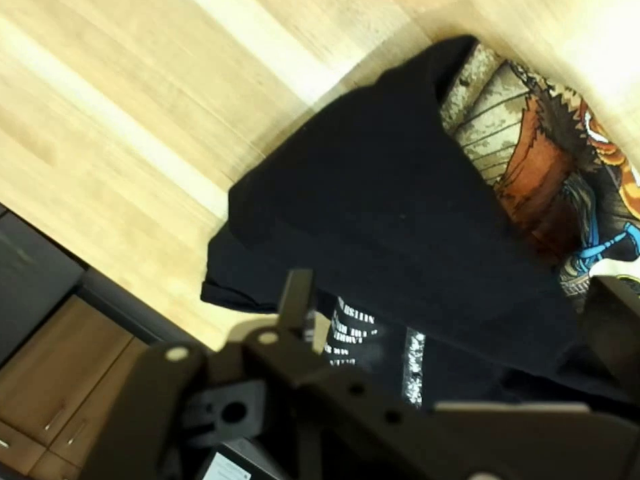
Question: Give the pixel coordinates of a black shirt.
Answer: <396, 199>

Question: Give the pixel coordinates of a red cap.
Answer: This photo doesn't show any red cap.

